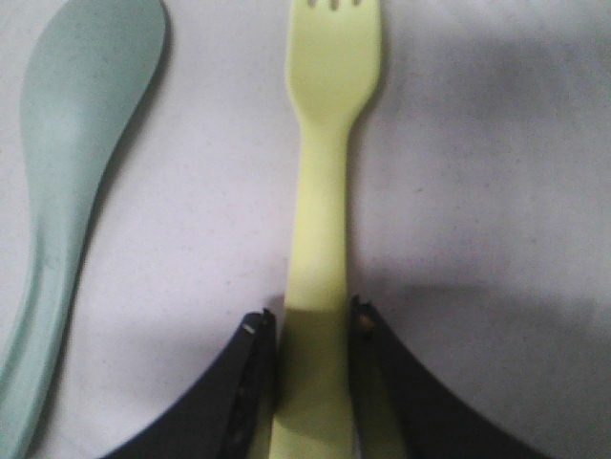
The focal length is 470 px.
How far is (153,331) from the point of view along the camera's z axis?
13.4cm

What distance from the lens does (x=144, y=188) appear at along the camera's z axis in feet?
0.443

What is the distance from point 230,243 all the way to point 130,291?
3.2 centimetres

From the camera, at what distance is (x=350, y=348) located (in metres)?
0.092

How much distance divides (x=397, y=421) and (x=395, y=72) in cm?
9.3

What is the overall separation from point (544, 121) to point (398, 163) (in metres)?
0.039

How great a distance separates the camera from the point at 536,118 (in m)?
0.126

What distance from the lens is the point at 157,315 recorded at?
134mm

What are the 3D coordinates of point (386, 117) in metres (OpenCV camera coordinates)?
(0.023, -0.028, 0.130)

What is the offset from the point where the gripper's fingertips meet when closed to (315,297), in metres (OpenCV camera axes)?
(0.000, -0.012, 0.001)

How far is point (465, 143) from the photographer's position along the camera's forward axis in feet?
0.418

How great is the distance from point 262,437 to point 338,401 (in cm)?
2.5

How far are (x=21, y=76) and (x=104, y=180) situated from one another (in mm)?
39

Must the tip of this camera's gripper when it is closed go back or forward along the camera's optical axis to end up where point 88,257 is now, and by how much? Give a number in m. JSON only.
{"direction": "forward", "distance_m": 0.019}

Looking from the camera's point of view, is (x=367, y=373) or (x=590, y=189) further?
(x=590, y=189)

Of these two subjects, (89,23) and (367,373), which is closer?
(367,373)

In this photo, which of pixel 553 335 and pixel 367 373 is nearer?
pixel 367 373

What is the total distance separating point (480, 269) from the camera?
0.127m

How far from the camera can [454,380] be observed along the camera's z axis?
127 millimetres

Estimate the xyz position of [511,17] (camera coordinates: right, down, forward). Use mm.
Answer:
(56, -54, 127)

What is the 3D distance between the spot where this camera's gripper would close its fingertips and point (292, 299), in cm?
1.3

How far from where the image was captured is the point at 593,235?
124 mm

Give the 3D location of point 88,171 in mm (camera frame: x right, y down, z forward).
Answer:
(-57, -12, 126)

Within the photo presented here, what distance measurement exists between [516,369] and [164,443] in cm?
9.7

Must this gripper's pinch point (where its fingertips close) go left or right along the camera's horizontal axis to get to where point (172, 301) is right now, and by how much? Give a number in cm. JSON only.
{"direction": "left", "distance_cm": 4.0}
